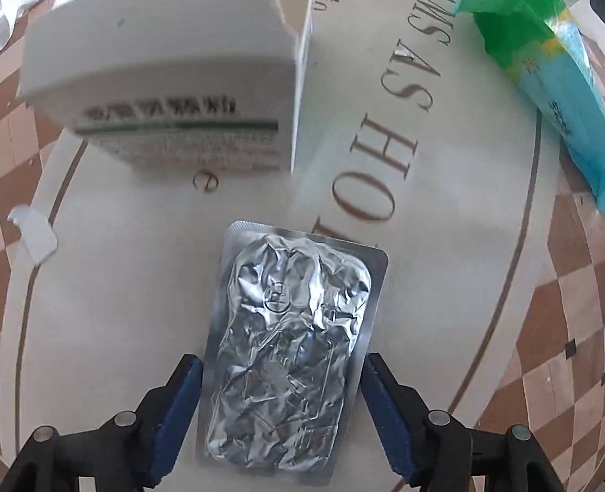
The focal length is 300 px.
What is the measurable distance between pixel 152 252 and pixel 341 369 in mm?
79

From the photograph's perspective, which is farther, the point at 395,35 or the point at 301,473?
the point at 395,35

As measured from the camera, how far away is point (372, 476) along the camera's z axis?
100mm

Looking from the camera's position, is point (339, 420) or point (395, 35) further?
point (395, 35)

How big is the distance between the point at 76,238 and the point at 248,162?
0.08 metres

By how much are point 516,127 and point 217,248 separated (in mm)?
153

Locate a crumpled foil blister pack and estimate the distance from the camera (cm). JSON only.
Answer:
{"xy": [292, 355], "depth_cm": 9.5}

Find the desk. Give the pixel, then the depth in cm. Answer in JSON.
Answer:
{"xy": [120, 338], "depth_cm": 9.8}

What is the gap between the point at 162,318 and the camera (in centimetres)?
9.9

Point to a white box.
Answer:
(164,77)

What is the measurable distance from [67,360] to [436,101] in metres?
0.20

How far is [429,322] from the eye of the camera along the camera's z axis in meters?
0.10

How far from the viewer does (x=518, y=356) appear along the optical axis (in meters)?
0.11

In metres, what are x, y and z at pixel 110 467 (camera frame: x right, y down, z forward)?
(-0.041, 0.046, 0.041)

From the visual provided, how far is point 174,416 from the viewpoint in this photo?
0.07 meters

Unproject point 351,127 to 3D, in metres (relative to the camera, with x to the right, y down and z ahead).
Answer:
(0.019, -0.044, 0.106)

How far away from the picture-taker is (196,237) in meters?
0.10

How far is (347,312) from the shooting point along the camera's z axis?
0.10m

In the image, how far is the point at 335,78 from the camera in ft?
0.35
